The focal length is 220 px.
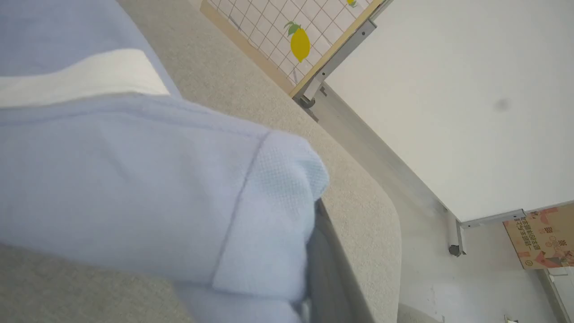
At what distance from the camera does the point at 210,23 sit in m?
0.33

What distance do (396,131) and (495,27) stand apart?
1.624 ft

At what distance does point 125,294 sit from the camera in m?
0.15

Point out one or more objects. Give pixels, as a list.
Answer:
- garment (134, 180)

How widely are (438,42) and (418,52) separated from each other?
6.7 centimetres

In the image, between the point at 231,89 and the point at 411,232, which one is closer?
the point at 231,89

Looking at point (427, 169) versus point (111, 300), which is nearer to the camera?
point (111, 300)

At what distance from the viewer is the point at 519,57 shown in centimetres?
68.6

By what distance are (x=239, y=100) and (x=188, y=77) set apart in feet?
0.21

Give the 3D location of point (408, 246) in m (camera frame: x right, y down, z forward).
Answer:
(0.552, 0.386, 0.997)

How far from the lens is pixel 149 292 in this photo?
15.9cm

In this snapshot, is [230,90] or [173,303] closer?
[173,303]

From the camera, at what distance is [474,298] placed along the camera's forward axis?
1139mm

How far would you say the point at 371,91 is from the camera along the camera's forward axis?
96.3 centimetres

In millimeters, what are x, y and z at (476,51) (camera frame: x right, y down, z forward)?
(642, -372, 725)

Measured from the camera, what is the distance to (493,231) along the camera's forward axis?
166.1 cm

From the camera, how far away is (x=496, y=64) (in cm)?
72.4

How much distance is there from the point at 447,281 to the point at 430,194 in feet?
1.45
